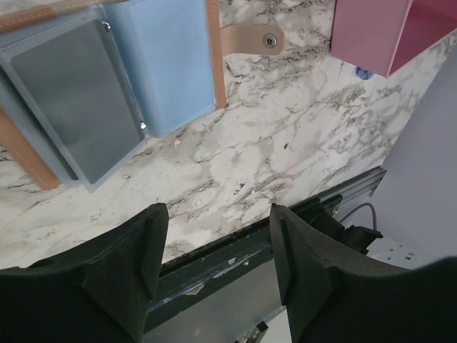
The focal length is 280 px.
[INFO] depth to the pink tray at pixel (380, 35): 25 cm
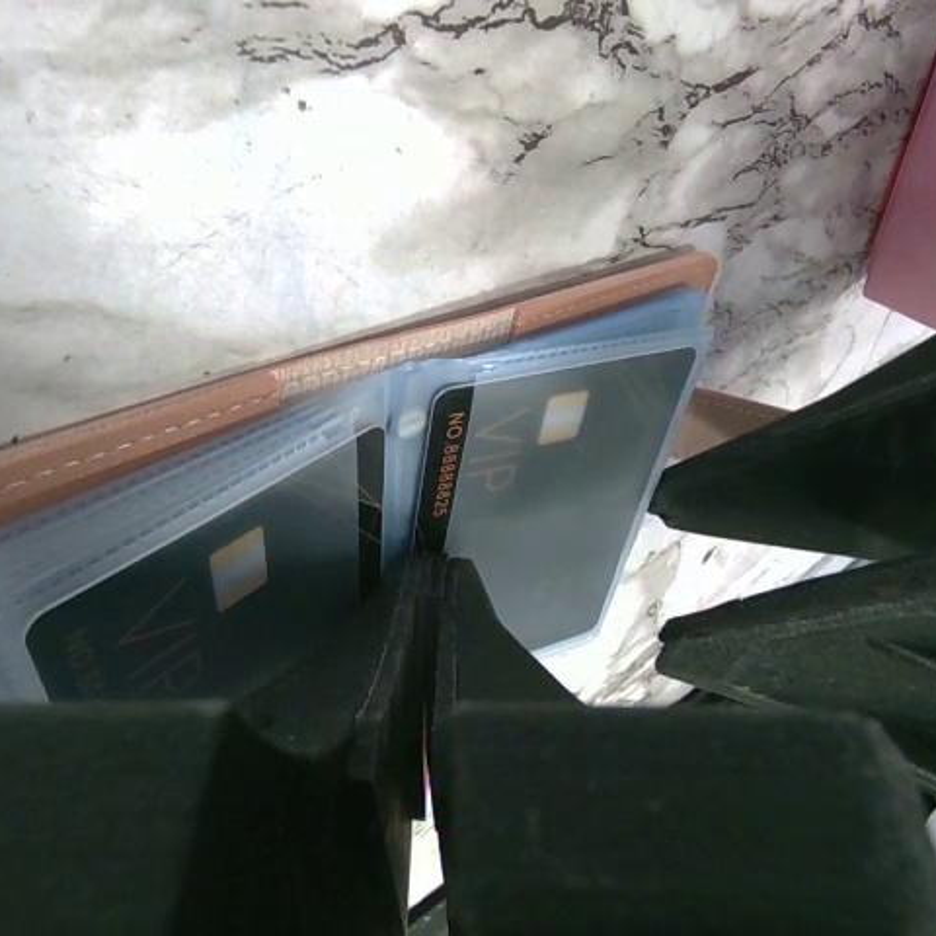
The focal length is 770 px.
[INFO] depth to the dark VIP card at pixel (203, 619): 10 cm
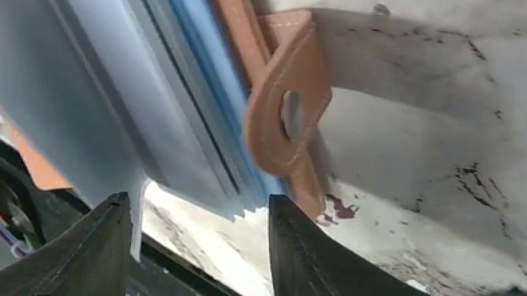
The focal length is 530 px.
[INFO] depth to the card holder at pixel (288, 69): 11 cm
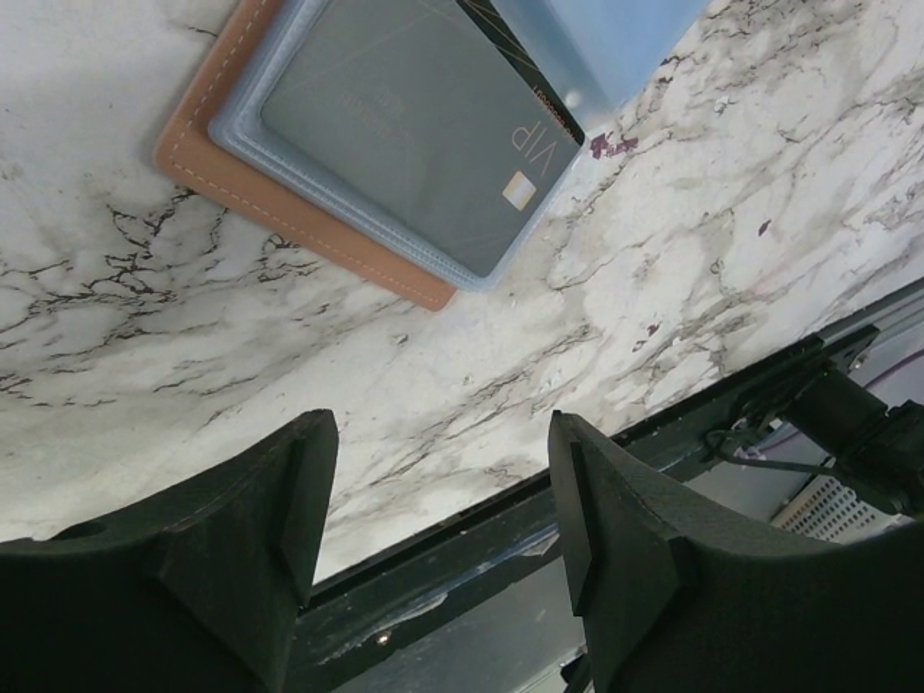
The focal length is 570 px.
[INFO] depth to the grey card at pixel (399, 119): 13 cm
